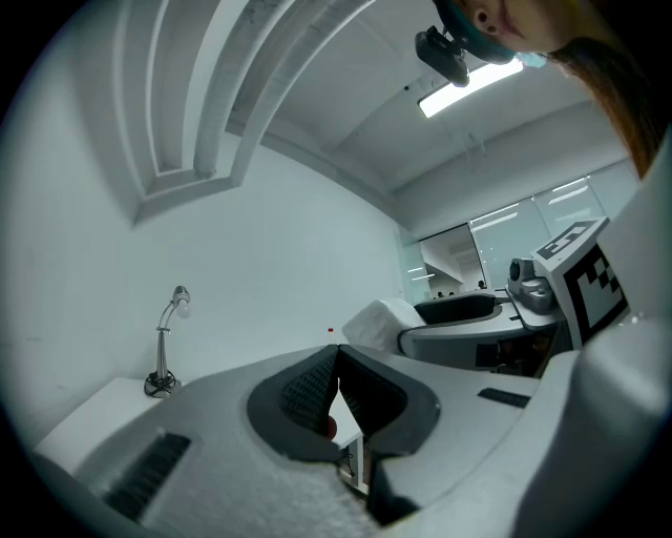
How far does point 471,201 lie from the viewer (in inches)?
77.81

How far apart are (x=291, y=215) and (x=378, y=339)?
111.5 centimetres

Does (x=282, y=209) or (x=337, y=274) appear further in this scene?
(x=337, y=274)

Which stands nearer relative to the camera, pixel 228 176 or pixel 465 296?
pixel 465 296

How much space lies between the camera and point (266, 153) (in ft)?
3.533

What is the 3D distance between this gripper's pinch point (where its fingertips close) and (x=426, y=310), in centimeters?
11.9

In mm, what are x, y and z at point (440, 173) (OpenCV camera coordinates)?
(1881, -1706, 2334)

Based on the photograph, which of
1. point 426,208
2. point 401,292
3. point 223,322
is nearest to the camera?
point 223,322

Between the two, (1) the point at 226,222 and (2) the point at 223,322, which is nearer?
(2) the point at 223,322

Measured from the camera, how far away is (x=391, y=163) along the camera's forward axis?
2.339 meters

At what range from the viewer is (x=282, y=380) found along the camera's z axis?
0.200ft

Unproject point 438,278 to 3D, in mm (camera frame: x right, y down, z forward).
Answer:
(2519, 280, 3543)

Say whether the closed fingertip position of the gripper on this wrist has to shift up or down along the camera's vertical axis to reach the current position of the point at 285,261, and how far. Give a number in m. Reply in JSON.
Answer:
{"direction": "up", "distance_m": 0.095}

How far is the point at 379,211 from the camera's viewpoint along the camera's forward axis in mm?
2080

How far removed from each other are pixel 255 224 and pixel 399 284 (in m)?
1.699

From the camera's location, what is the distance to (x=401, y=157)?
2197 millimetres

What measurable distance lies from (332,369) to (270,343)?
2.784 ft

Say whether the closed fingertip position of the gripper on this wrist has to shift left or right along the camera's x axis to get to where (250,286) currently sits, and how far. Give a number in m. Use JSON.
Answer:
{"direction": "left", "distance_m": 0.476}

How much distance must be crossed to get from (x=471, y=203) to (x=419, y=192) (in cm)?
97.5

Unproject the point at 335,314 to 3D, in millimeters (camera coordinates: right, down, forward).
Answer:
(-10, 343, 1127)

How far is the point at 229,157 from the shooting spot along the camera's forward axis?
0.857 metres

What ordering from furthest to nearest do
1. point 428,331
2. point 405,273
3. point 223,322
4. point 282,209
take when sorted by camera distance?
1. point 405,273
2. point 282,209
3. point 223,322
4. point 428,331

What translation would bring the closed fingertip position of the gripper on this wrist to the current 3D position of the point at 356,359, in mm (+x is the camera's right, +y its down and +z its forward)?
(3, -1, -27)

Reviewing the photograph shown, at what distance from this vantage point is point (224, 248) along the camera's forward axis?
0.747m

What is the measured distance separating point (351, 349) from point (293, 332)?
0.894m

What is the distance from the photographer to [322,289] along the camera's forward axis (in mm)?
1113

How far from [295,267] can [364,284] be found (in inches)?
27.47
